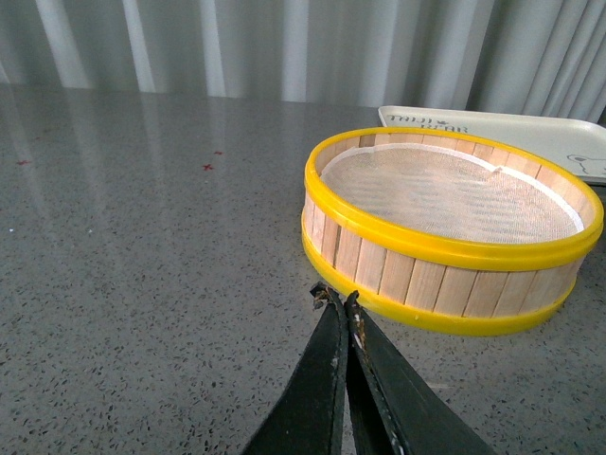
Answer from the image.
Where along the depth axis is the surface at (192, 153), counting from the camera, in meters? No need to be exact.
0.48 m.
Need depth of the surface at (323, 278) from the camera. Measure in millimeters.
283 mm.
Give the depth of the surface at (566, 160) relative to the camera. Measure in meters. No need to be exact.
0.54 m.
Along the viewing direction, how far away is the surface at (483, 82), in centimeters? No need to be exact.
72 cm.
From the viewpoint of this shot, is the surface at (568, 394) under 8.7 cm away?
No.
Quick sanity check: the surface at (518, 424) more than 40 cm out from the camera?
No.
